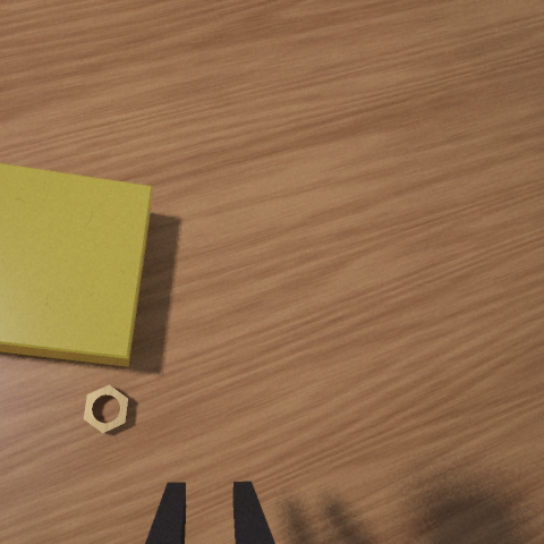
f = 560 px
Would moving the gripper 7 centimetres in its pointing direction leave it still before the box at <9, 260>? yes
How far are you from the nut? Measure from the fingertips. 10 centimetres
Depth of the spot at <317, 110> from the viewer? 28 centimetres
